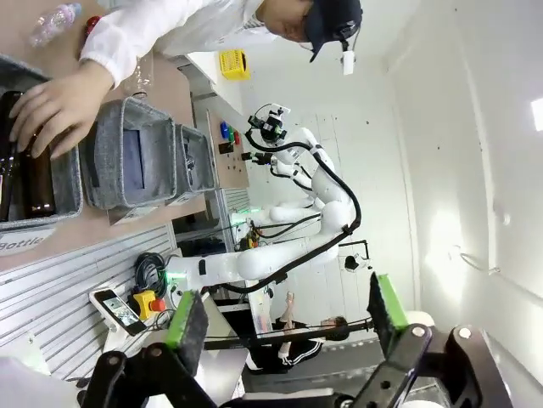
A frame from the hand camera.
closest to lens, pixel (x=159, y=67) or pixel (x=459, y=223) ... pixel (x=159, y=67)
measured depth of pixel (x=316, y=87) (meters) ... 3.60
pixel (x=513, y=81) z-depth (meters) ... 1.28
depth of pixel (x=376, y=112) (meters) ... 3.48
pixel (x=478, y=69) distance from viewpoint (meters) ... 1.59
